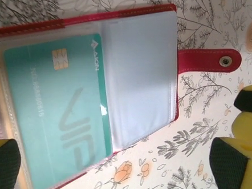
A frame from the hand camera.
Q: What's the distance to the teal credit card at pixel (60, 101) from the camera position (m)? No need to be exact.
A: 0.13
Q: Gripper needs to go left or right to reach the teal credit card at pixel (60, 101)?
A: left
